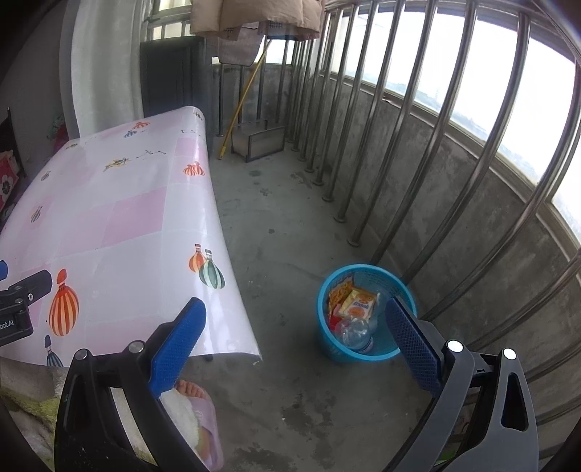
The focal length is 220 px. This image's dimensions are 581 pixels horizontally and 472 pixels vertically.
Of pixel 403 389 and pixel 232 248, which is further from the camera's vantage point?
pixel 232 248

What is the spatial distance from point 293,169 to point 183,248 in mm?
1172

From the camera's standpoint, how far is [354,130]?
0.798 metres

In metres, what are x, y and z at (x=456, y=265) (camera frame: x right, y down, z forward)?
(0.459, 0.070, 0.519)

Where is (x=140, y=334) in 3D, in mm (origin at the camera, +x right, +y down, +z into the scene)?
(-120, 73, 134)

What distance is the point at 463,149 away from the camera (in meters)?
0.426

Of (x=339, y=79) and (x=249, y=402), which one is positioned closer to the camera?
(x=249, y=402)

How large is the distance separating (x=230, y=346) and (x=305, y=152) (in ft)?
4.114

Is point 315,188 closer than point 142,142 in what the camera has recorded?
No

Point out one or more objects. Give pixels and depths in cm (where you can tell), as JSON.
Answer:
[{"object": "orange-and-white carton", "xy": [357, 307], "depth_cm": 53.9}, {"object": "clear plastic bottle", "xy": [354, 332]}, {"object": "railing", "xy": [428, 153]}, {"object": "blue bin", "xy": [326, 348]}]

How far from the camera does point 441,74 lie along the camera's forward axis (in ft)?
1.214

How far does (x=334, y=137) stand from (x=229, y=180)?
567 millimetres

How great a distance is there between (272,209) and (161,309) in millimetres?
854

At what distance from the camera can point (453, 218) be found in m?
0.462

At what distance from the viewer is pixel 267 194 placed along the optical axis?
1059 millimetres

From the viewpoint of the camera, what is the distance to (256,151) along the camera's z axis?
1290mm

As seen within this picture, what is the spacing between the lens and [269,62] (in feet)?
4.255

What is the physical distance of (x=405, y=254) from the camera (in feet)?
2.309
